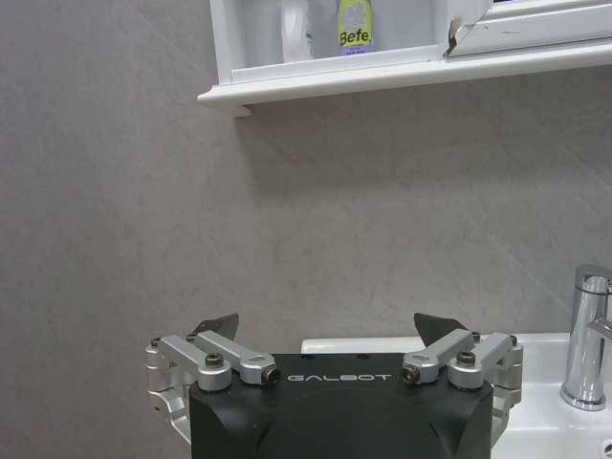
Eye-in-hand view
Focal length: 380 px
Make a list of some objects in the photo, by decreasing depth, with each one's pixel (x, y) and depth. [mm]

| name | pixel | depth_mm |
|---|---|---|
| white wall cabinet | [417, 42] | 518 |
| white sink | [541, 426] | 475 |
| white plastic bottle | [296, 34] | 474 |
| chrome faucet | [591, 329] | 468 |
| yellow and purple bottle | [355, 17] | 463 |

